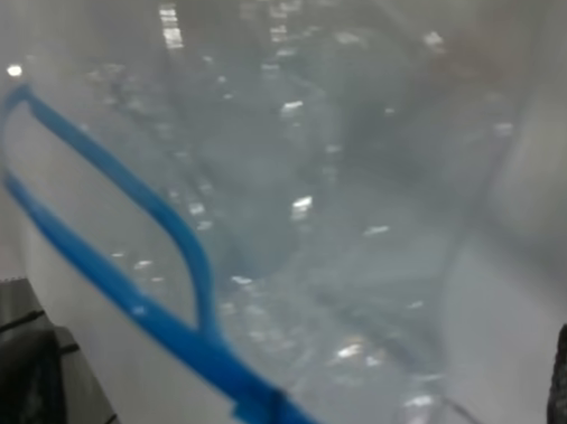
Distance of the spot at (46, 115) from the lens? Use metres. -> It's about 0.503 m away.
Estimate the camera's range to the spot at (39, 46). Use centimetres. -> The camera is 50.0 cm from the spot at (39, 46).
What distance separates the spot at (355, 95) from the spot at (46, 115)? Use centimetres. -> Roughly 35.4 cm in a straight line.
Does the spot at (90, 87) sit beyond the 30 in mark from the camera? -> No.
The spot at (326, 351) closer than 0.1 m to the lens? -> No.
